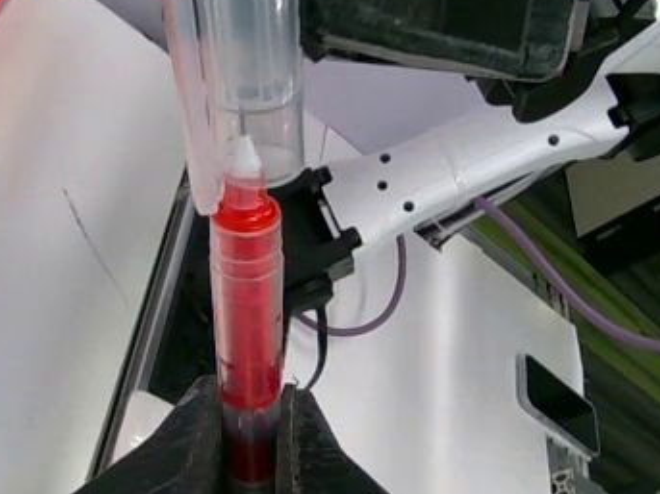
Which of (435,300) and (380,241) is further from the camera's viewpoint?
(435,300)

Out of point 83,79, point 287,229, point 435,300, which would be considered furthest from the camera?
point 435,300

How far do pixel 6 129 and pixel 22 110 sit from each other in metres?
0.026

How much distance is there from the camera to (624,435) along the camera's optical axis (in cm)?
304.3

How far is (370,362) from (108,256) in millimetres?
275

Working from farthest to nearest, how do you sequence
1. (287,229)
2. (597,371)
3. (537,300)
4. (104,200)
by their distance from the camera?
(597,371) > (537,300) > (104,200) > (287,229)

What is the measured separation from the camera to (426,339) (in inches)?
31.16

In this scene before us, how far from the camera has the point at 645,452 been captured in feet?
10.204

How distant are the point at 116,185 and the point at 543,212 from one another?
3.105 meters

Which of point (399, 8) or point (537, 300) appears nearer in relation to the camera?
point (399, 8)

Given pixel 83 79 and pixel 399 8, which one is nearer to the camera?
pixel 399 8

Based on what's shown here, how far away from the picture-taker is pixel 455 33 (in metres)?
0.145

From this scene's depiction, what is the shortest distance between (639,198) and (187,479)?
3697 mm

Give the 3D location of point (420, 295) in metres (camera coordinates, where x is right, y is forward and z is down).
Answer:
(0.097, 0.822, 0.053)

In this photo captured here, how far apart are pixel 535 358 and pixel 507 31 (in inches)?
33.16

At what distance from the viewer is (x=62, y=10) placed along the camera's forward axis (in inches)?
25.44

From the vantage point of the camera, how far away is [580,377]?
3.295 feet

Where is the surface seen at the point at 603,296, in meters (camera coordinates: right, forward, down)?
(1.252, 3.536, 0.234)

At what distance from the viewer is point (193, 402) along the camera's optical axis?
125 mm

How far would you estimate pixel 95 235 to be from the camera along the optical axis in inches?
21.82

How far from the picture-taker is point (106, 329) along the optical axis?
52.1 cm

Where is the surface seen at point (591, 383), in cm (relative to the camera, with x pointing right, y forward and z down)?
(104.5, 304.3, 54.9)

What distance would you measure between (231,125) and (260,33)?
1.5 cm
